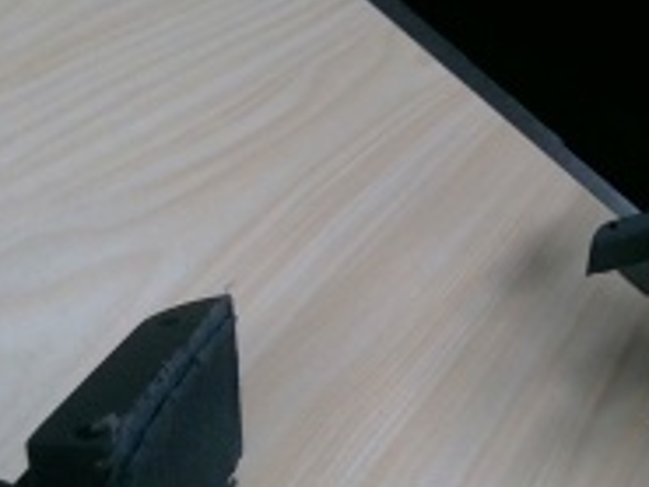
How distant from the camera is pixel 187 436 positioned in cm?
8.2

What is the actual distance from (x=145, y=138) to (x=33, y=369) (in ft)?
0.35

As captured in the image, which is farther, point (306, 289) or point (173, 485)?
point (306, 289)

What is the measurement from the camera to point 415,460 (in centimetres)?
25.9

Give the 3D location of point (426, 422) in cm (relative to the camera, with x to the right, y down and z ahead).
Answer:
(3.7, 6.5, 27.0)

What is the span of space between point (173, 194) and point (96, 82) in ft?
0.19

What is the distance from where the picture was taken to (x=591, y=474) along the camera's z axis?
0.28m

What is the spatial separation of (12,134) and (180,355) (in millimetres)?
222

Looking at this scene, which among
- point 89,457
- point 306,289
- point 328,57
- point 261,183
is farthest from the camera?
point 328,57

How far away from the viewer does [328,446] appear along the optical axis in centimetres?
25.0

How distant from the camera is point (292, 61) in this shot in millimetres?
367

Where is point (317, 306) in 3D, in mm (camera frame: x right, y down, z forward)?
(-2, 24, 283)

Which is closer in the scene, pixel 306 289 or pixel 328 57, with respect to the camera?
pixel 306 289

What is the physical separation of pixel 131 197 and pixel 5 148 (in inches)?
1.68

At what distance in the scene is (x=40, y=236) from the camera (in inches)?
10.21

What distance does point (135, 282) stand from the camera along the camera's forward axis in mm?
262

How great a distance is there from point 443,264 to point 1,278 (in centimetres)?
16.8

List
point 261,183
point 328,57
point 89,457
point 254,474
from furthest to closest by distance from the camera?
point 328,57
point 261,183
point 254,474
point 89,457

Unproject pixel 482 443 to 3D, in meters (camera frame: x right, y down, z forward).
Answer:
(0.059, 0.074, 0.274)

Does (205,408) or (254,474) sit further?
(254,474)

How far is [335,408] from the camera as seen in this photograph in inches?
10.23

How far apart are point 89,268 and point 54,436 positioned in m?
0.20

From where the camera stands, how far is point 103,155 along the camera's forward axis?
11.39 inches
